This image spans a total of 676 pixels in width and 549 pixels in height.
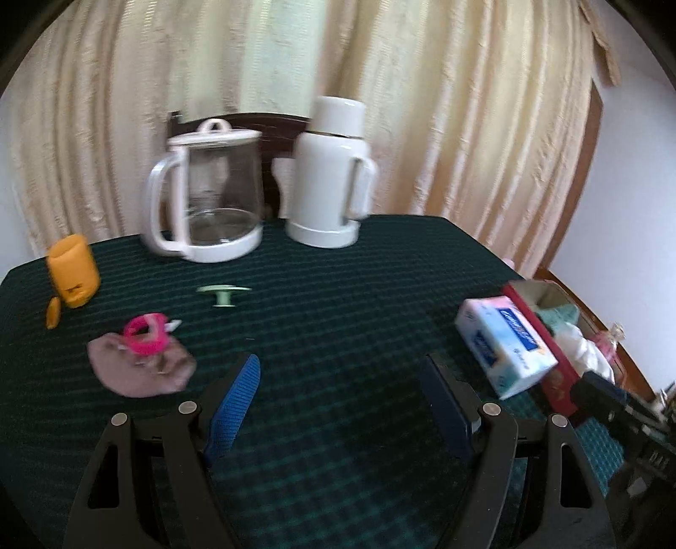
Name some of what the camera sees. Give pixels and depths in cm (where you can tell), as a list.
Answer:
- white thermos [330,178]: 36.1 cm
- glass kettle [211,194]
- orange holder [73,270]
- green knob [223,293]: 27.8 cm
- mauve soft cloth [141,370]: 18.8 cm

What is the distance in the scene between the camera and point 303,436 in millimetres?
187

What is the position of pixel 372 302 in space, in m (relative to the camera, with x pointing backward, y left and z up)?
(-0.337, -0.045, -0.021)

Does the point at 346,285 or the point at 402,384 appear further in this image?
the point at 346,285

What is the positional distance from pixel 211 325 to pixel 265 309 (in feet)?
0.223

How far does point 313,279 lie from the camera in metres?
0.356

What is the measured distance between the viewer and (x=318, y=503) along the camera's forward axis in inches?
5.61

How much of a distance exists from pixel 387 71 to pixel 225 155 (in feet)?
1.731

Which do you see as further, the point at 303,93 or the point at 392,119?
the point at 392,119

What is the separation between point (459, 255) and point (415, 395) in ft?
1.188

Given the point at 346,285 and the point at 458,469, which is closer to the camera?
the point at 458,469

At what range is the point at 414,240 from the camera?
1.670 ft

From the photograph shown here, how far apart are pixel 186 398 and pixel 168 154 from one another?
0.274 meters

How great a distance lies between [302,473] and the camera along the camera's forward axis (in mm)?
161

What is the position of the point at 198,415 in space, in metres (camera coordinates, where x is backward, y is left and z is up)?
(-0.068, 0.045, -0.042)

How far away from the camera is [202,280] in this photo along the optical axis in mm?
315

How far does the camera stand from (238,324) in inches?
10.68

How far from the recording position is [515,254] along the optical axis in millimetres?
1192
